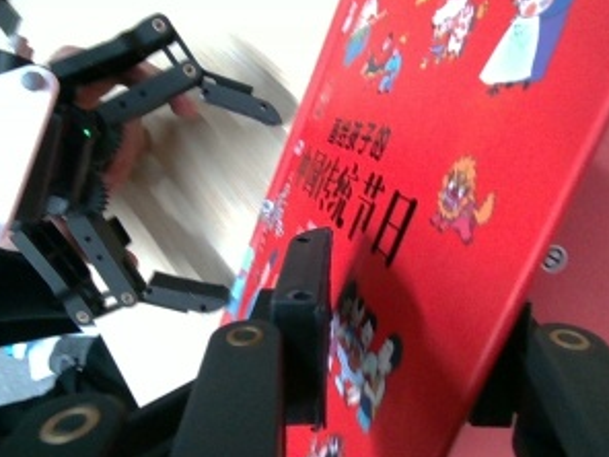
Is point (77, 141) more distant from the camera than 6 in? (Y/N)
Y
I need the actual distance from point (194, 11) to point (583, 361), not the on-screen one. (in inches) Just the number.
11.3
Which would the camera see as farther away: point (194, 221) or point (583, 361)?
point (194, 221)
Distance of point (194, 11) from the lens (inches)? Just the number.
11.0
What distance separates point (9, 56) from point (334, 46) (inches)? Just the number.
4.9
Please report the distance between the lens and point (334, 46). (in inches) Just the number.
7.9
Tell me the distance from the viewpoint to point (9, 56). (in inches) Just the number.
6.5
